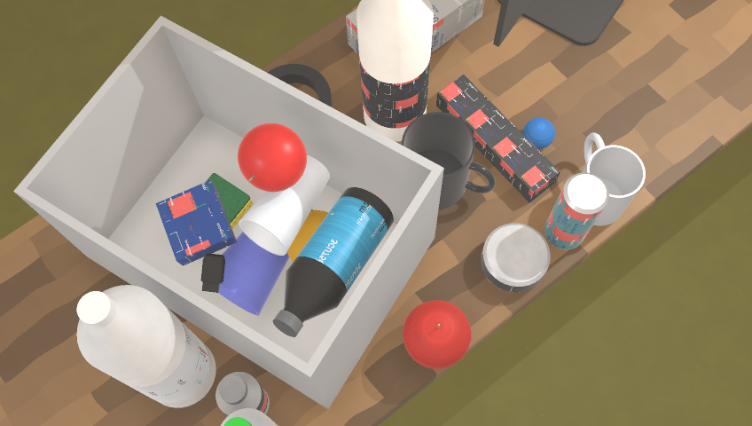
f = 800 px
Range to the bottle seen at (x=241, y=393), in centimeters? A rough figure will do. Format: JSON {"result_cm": 88}
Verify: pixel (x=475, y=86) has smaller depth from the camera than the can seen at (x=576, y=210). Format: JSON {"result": false}
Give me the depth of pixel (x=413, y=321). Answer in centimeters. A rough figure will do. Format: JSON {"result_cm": 95}
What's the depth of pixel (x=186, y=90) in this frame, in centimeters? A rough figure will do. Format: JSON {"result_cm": 105}
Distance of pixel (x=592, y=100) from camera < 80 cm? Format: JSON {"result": false}
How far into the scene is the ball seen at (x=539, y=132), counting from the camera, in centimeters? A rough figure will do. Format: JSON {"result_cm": 106}
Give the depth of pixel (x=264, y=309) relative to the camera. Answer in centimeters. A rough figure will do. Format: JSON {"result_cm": 102}
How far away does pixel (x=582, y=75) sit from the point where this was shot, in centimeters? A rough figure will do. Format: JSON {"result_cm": 114}
